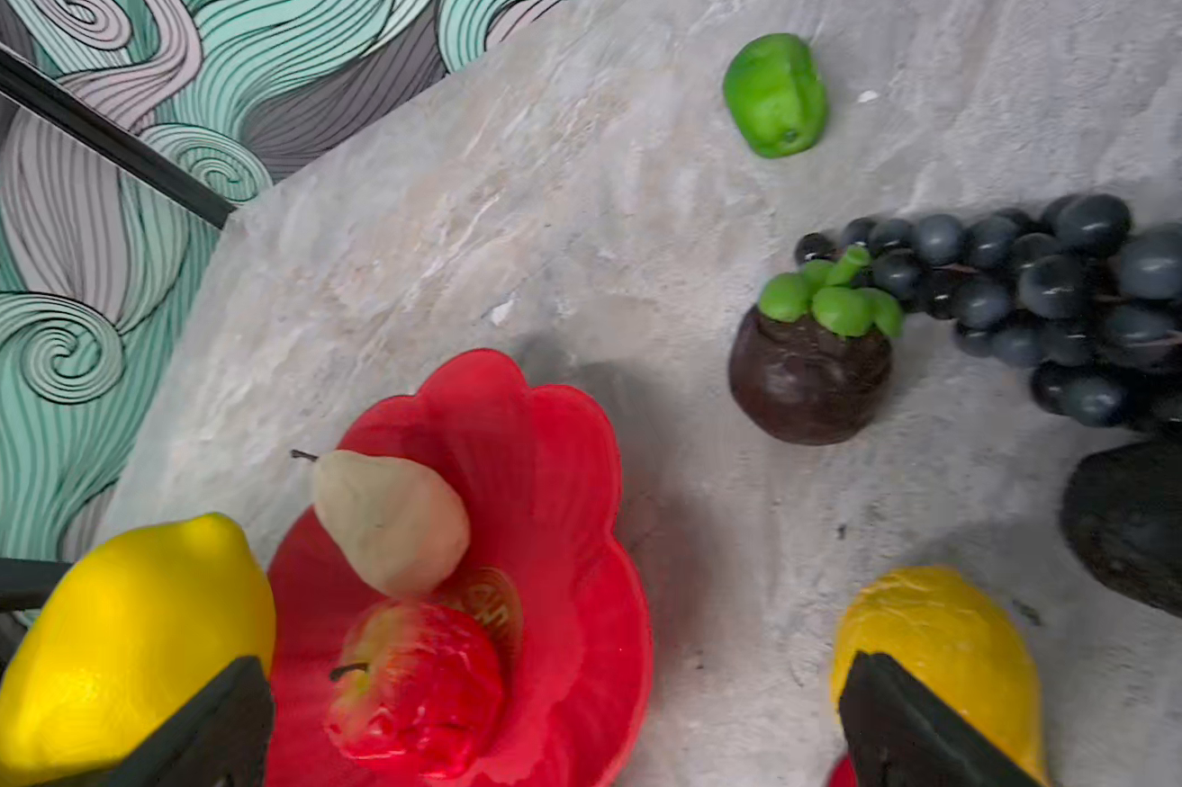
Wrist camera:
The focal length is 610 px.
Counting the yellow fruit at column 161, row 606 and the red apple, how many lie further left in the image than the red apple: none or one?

one

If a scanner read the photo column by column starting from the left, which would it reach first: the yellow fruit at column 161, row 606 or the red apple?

the yellow fruit

